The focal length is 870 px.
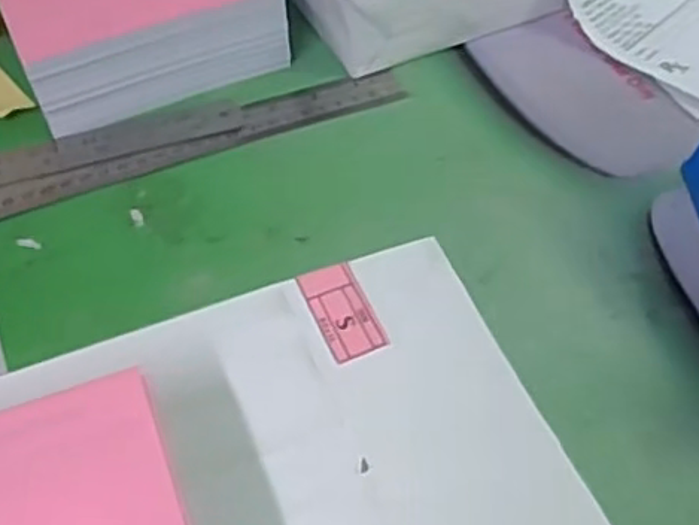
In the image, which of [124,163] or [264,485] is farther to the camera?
[124,163]

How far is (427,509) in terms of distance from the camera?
33.2 cm

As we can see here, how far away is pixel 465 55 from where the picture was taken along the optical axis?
496 mm

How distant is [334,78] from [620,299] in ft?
0.640

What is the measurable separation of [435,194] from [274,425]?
0.145 meters

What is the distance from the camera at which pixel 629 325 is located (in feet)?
1.277

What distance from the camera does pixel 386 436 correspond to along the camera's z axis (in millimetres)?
351

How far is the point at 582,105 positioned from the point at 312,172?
154mm

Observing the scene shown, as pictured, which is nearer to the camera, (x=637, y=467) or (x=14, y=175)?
(x=637, y=467)

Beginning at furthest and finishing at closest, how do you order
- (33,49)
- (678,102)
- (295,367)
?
(678,102) → (33,49) → (295,367)

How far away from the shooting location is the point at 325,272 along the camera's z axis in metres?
0.394

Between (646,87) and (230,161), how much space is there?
23.0 centimetres

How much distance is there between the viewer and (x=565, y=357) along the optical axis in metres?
0.376

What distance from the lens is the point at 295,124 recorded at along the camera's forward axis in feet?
1.507

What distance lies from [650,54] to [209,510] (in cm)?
35.1

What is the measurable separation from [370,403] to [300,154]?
0.144 metres

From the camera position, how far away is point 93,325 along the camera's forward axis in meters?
0.382

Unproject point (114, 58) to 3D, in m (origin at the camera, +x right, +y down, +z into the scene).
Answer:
(-0.121, -0.104, 0.437)

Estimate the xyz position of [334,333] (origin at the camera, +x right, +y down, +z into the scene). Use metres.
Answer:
(-0.008, 0.031, 0.377)

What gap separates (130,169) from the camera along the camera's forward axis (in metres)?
0.438

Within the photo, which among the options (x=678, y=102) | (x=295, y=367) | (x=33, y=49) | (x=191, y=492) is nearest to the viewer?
(x=191, y=492)

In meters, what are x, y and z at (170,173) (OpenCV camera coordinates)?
(-0.092, -0.045, 0.436)
